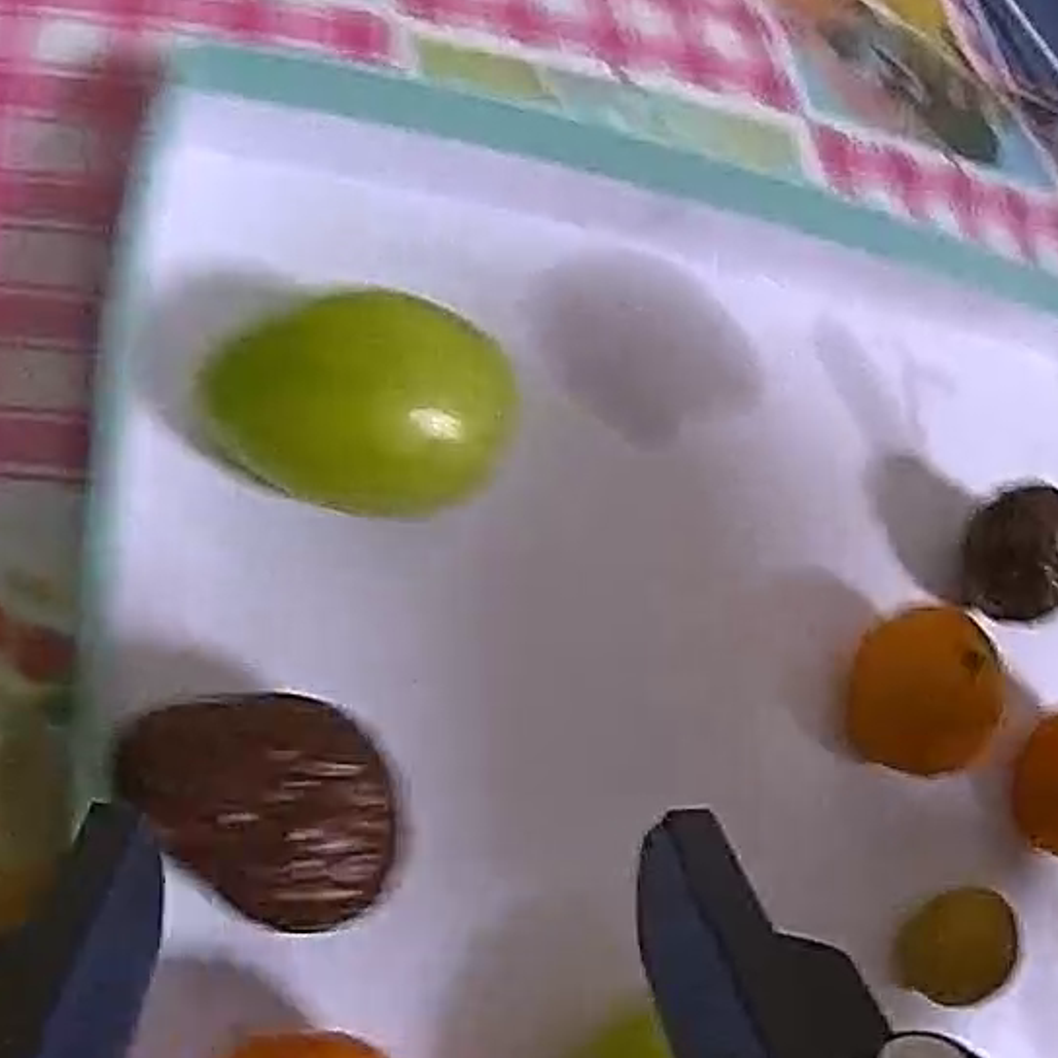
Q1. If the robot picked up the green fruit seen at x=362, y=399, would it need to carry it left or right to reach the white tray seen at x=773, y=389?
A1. right

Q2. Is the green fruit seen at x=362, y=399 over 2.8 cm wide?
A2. yes

